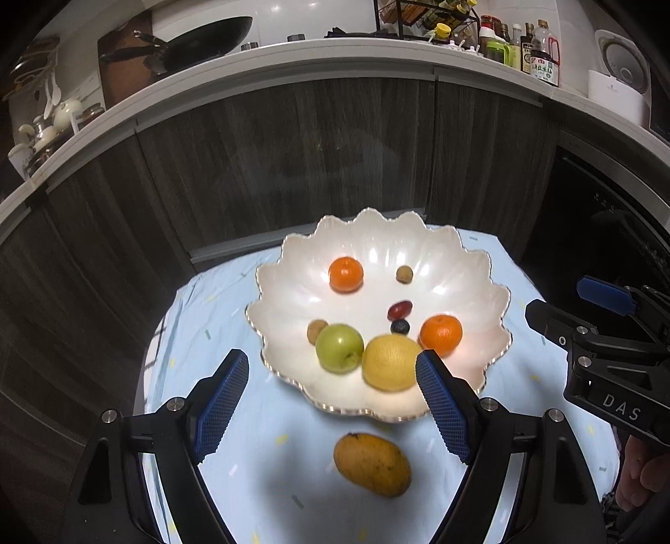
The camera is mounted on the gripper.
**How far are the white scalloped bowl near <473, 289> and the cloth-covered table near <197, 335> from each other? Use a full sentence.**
The segment joining the white scalloped bowl near <473, 289> and the cloth-covered table near <197, 335> has a length of 35.7 centimeters.

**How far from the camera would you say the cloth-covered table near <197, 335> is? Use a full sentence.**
From the lens, the cloth-covered table near <197, 335> is about 30.5 centimeters away.

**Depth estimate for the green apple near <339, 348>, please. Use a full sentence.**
In this image, the depth of the green apple near <339, 348> is roughly 23.5 centimeters.

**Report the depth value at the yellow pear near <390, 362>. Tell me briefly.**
The depth of the yellow pear near <390, 362> is 21.1 centimeters.

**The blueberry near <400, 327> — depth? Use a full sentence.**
The range from the camera to the blueberry near <400, 327> is 27.7 centimeters.

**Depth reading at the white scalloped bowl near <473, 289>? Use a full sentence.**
Measured from the camera, the white scalloped bowl near <473, 289> is 28.0 centimeters away.

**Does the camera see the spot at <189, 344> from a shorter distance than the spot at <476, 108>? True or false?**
True

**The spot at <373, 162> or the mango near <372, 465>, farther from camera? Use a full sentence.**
In this photo, of the spot at <373, 162> and the mango near <372, 465>, the more distant one is the spot at <373, 162>.

